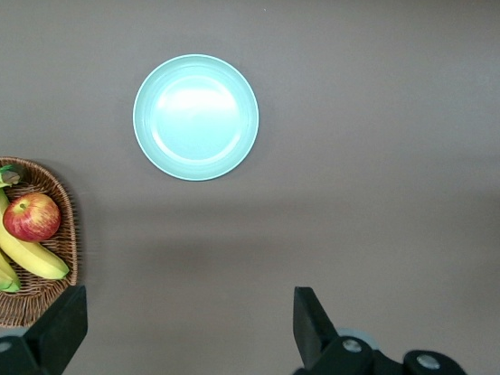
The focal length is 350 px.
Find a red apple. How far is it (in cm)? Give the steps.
Location: (33, 216)
Edges: (31, 192), (31, 241)
Size in pixels = 241 - 192 = 49 px
Real size ≈ 7.4 cm
Depth = focal length · real size / size in pixels = 350 · 7.4 / 49 = 52.9 cm
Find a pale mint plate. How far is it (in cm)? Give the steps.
Location: (195, 115)
Edges: (195, 54), (195, 180)
Size in pixels = 180 - 54 = 126 px
Real size ≈ 20.0 cm
Depth = focal length · real size / size in pixels = 350 · 20.0 / 126 = 55.6 cm
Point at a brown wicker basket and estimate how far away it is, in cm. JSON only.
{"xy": [3, 309], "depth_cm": 58.0}
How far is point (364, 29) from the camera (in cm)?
57.1
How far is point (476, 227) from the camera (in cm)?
59.7
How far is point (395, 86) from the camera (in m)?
0.578
